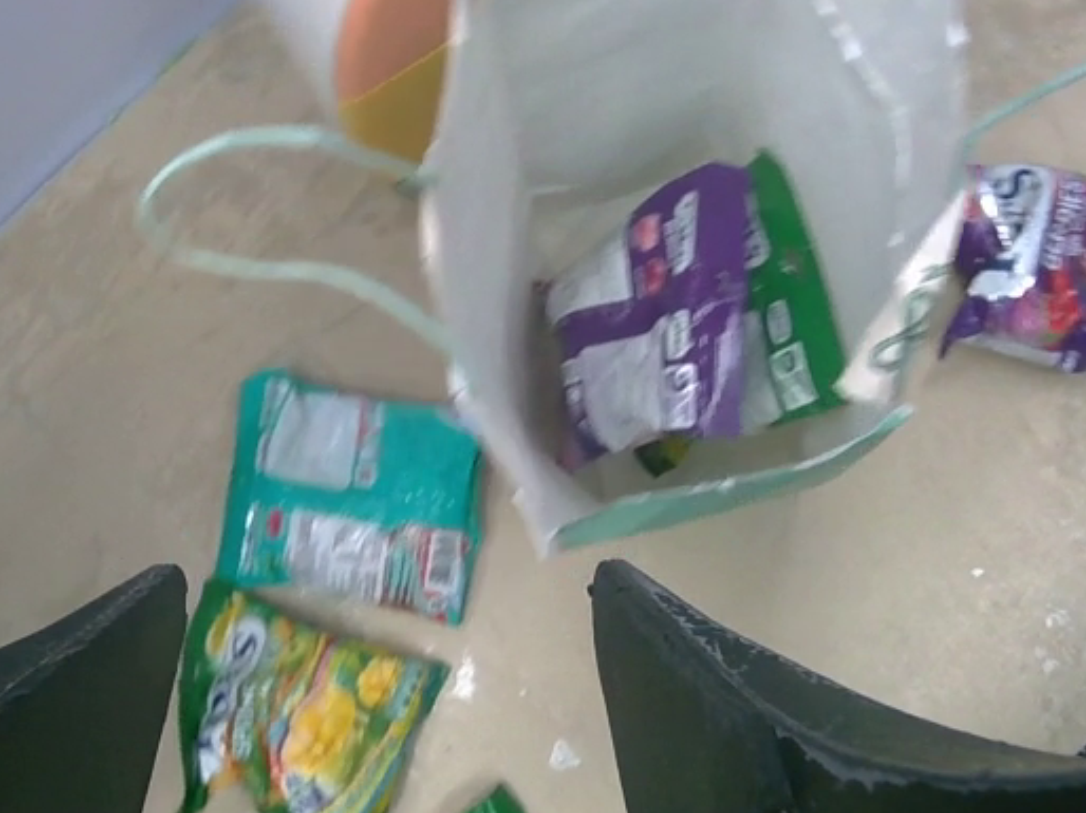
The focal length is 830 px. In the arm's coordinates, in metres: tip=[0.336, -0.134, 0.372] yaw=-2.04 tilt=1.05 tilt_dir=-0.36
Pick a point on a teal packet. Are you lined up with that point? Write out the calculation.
Teal packet: pixel (353, 488)
Spot straight below the gripper: (519, 606)
Gap right in the image ≈ -0.093 m
Gap up in the image ≈ 0.067 m
Image right, in the arm's axes = (cos(yaw), sin(yaw)) = (cos(-2.04), sin(-2.04)) = (-0.452, -0.892)
Image up, in the arm's axes = (-sin(yaw), cos(yaw)) = (0.892, -0.452)
Move = gap right × image right + gap up × image up = -0.093 × (-0.452, -0.892) + 0.067 × (0.892, -0.452) = (0.102, 0.053) m
New position = tip + move = (0.336, -0.134) + (0.102, 0.053) = (0.438, -0.081) m
Distance to move = √(0.102² + 0.053²) = 0.115 m
Lined up (within 0.02 m)? 0.115 ≥ 0.02, so no
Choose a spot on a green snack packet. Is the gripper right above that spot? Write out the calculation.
Green snack packet: pixel (298, 714)
Spot straight below the gripper: (519, 606)
Gap right in the image ≈ -0.116 m
Gap up in the image ≈ -0.057 m
Image right, in the arm's axes = (cos(yaw), sin(yaw)) = (cos(-2.04), sin(-2.04)) = (-0.452, -0.892)
Image up, in the arm's axes = (-sin(yaw), cos(yaw)) = (0.892, -0.452)
Move = gap right × image right + gap up × image up = -0.116 × (-0.452, -0.892) + (-0.057) × (0.892, -0.452) = (0.002, 0.129) m
New position = tip + move = (0.336, -0.134) + (0.002, 0.129) = (0.338, -0.005) m
Distance to move = √(0.002² + 0.129²) = 0.129 m
Lined up (within 0.02 m)? 0.129 ≥ 0.02, so no
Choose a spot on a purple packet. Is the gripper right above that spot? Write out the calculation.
Purple packet: pixel (645, 317)
Spot straight below the gripper: (519, 606)
Gap right in the image ≈ 0.071 m
Gap up in the image ≈ 0.138 m
Image right, in the arm's axes = (cos(yaw), sin(yaw)) = (cos(-2.04), sin(-2.04)) = (-0.452, -0.892)
Image up, in the arm's axes = (-sin(yaw), cos(yaw)) = (0.892, -0.452)
Move = gap right × image right + gap up × image up = 0.071 × (-0.452, -0.892) + 0.138 × (0.892, -0.452) = (0.091, -0.126) m
New position = tip + move = (0.336, -0.134) + (0.091, -0.126) = (0.427, -0.260) m
Distance to move = √(0.091² + (-0.126)²) = 0.155 m
Lined up (within 0.02 m)? 0.155 ≥ 0.02, so no
